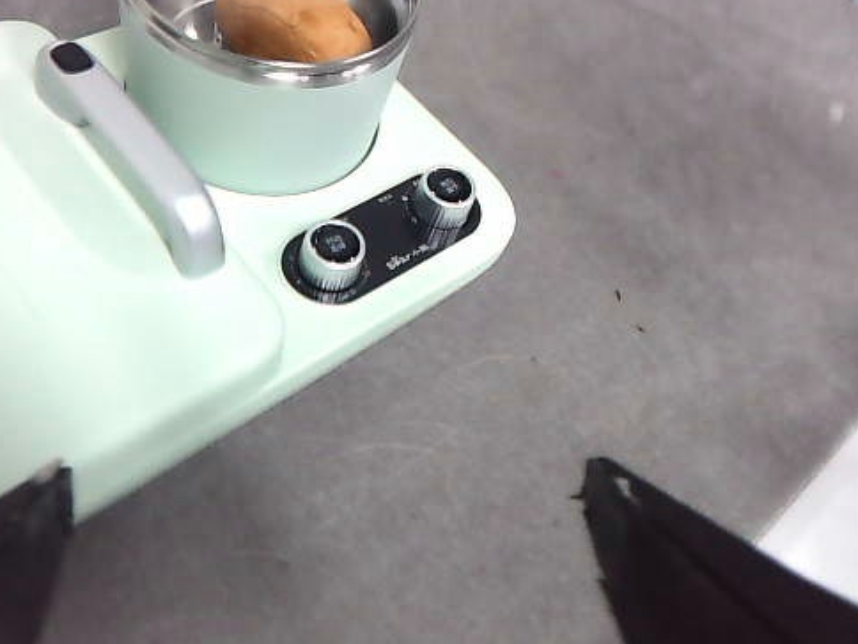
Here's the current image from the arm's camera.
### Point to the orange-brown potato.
289,13

